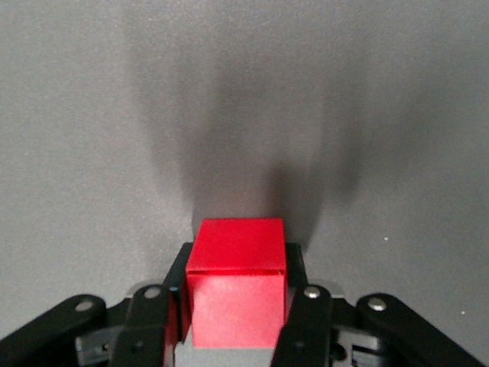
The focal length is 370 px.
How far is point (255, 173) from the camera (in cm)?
15.2
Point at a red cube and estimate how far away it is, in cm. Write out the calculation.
Location: (237, 264)
Endpoints: (235, 220), (238, 347)
Size in the image = √((238 − 235)² + (347 − 220)²) = 127 px
Physical size ≈ 4.7 cm
Depth = focal length × physical size / size in the image = 370 × 4.7 / 127 = 13.7 cm
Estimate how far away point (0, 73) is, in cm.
14.1
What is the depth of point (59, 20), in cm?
13.6
